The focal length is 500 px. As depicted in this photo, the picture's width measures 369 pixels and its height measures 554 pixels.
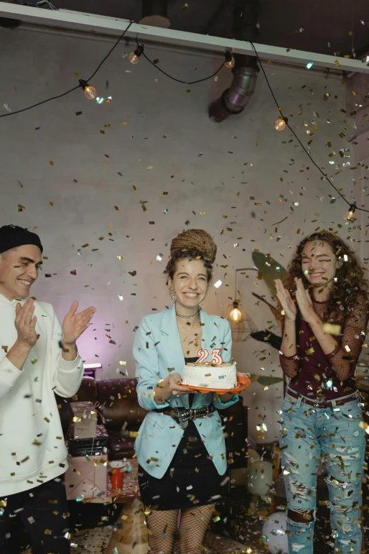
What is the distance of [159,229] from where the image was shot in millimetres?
5672

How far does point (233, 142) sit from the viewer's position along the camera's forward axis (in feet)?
19.5

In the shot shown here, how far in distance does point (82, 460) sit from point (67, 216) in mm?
2756

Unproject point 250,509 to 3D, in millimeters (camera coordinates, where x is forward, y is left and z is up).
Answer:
(4215, -555, -1958)

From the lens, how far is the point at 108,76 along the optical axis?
5.46 metres

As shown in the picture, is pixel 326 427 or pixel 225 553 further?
pixel 225 553

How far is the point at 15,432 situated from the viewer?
203cm

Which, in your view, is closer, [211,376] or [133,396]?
[211,376]

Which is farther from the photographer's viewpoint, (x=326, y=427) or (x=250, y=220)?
(x=250, y=220)

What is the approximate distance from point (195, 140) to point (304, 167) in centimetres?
145

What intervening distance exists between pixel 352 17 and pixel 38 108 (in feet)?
11.0

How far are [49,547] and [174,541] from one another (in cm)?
189

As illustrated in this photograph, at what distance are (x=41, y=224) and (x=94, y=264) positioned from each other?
2.28ft

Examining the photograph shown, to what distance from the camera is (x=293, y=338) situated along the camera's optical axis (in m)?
2.76

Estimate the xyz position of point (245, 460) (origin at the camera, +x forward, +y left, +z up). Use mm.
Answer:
(4770, -580, -1756)

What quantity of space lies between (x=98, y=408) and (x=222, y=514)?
5.12 feet

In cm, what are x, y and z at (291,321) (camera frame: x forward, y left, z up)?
(278, -60, -25)

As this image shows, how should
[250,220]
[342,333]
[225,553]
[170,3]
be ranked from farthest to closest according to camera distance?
[250,220] > [170,3] > [225,553] > [342,333]

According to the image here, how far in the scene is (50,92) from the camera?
5246mm

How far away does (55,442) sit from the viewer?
84.1 inches

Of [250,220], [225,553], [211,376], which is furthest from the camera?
[250,220]

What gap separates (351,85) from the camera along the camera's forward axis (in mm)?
6390

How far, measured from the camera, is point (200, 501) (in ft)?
7.45
